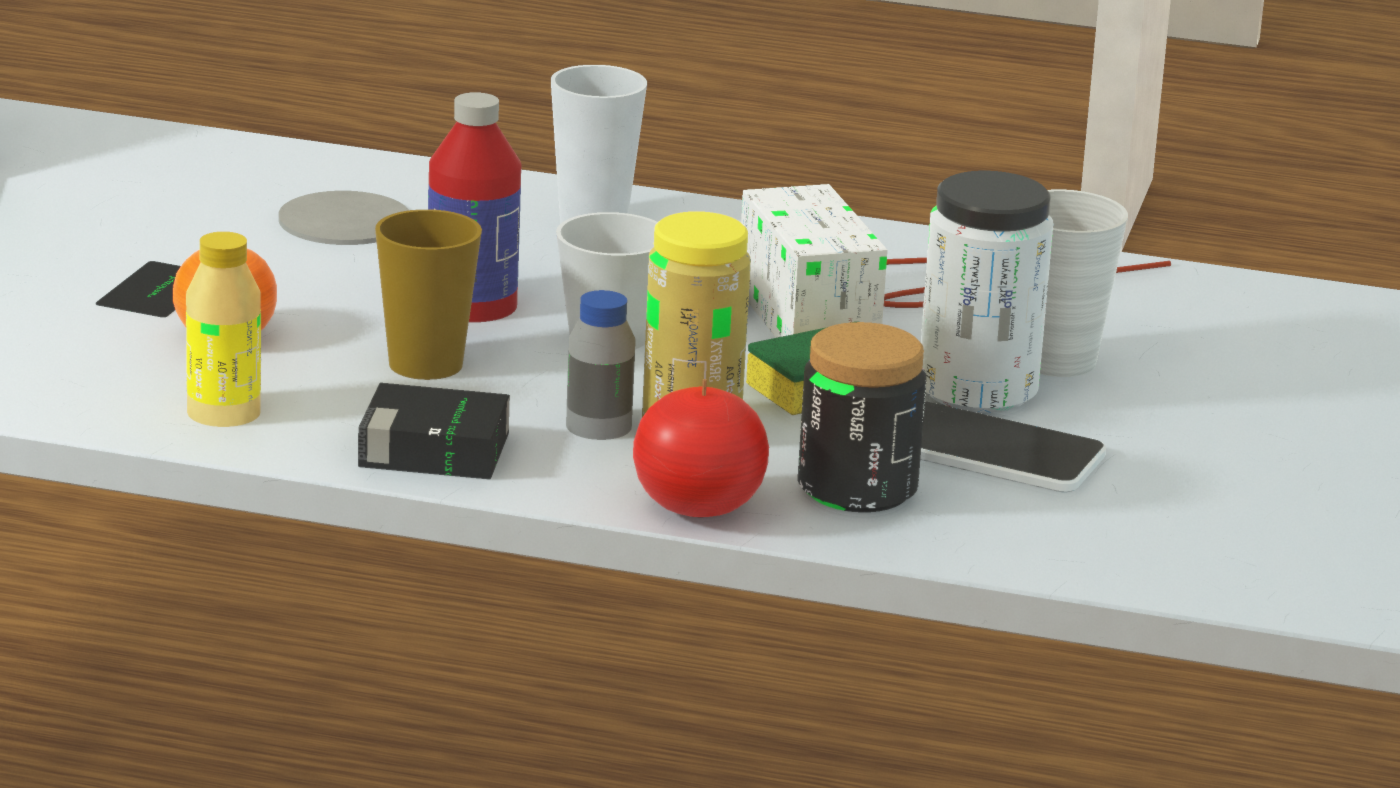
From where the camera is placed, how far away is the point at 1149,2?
4409 mm

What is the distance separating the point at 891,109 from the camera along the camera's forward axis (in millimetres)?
4904

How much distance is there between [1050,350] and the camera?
104.46 inches

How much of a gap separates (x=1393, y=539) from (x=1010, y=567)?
0.825ft

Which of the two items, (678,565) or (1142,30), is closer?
(678,565)

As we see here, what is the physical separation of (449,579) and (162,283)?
3.255ft

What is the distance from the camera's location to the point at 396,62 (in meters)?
4.976

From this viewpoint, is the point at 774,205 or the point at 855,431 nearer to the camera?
the point at 855,431

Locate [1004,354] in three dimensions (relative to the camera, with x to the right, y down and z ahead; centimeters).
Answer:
(19.9, -2.6, 258.2)

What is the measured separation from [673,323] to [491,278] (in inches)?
9.17

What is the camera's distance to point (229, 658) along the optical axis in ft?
11.561

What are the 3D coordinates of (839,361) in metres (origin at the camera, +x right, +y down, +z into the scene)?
(0.086, -0.020, 2.419)

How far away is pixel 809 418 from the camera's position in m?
2.447

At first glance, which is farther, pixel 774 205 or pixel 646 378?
pixel 774 205

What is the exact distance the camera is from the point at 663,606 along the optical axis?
3.655 meters

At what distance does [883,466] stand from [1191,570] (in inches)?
7.86

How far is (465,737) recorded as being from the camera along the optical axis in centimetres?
341.4
